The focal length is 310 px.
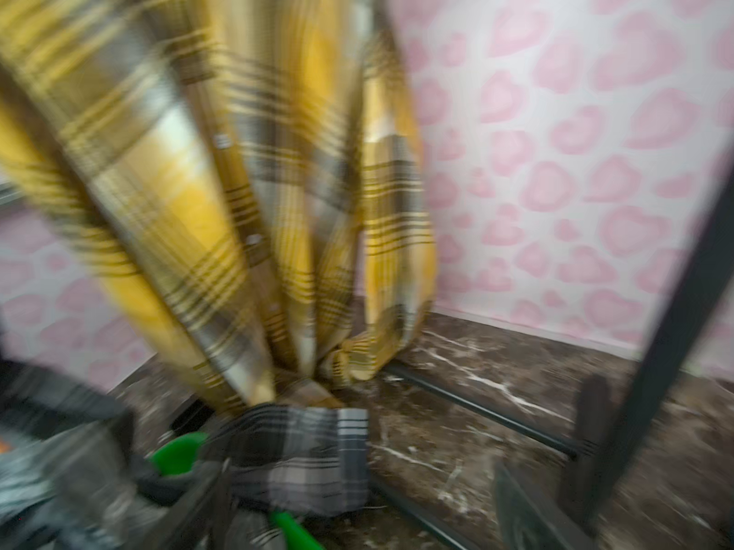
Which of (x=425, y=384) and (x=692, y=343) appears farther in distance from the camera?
(x=425, y=384)

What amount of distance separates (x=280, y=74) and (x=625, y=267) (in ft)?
1.713

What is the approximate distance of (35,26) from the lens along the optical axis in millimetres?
201

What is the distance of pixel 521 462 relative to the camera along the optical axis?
0.407 metres

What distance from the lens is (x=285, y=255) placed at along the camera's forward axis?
37.3 cm

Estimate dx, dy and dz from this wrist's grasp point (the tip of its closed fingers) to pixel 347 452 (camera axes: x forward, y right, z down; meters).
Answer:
(0.307, -0.025, 0.165)

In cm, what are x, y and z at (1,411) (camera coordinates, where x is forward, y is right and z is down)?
(21.9, -26.9, 9.4)

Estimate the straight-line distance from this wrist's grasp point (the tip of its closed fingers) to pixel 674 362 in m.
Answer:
0.194

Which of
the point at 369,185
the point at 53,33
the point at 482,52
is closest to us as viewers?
the point at 53,33

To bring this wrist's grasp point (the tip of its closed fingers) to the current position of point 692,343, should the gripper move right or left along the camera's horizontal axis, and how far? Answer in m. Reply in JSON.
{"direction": "right", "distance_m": 0.176}

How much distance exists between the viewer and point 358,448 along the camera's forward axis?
0.404 meters

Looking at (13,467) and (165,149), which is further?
(165,149)

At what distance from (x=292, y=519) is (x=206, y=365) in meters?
0.182

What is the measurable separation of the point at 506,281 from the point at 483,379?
0.175 m

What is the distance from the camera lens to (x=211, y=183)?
28.1cm

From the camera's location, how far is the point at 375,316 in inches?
17.35

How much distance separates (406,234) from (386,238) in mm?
34

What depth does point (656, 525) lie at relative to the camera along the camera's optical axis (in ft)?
1.108

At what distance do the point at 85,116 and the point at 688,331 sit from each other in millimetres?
405

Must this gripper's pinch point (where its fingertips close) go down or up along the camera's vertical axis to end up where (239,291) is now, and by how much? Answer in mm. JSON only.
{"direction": "up", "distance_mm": 35}

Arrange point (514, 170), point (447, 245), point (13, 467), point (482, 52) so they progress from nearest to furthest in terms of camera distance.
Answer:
point (13, 467) < point (482, 52) < point (514, 170) < point (447, 245)

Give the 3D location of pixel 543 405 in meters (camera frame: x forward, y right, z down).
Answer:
(0.459, 0.259, 0.179)

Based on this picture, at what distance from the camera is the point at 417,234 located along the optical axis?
1.376ft

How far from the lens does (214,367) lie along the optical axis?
0.327m

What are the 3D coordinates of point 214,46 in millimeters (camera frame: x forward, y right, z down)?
(256, -128, -180)

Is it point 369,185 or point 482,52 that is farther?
point 482,52

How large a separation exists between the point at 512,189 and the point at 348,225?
26.5 centimetres
